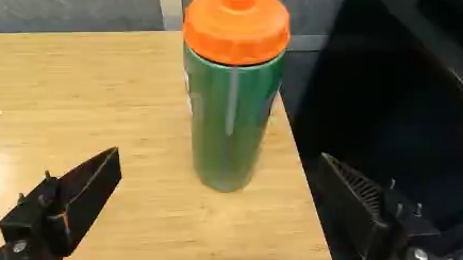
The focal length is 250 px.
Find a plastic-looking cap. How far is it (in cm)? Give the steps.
Position in the image: (235, 26)
Edge pixels: (184, 20), (288, 20)
Apparent size = 288 - 184 = 104 px
True size ≈ 6.6 cm
Distance from the camera = focal length × true size / apparent size = 250 × 6.6 / 104 = 15.9 cm
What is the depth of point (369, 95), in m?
0.446
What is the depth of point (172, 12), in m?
0.524
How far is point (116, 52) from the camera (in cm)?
47.0
